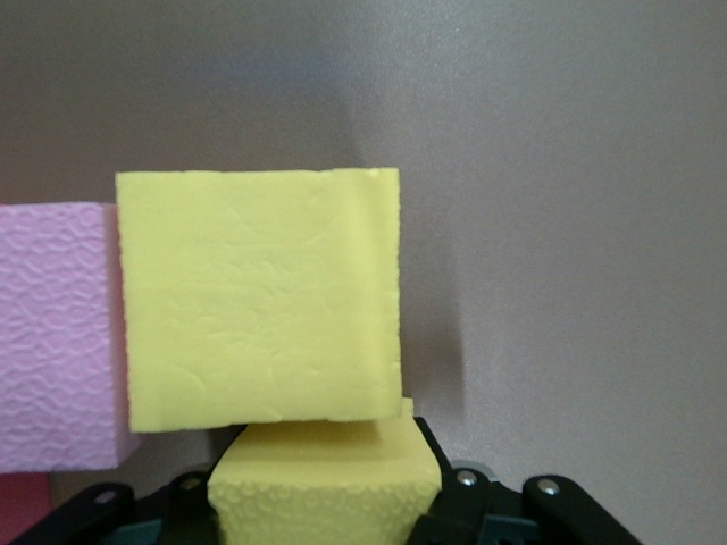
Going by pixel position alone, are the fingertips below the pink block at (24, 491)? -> no
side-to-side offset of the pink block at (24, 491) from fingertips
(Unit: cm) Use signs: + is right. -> -10.6
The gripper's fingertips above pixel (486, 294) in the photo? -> no
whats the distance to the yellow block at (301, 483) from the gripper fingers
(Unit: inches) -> 2.6
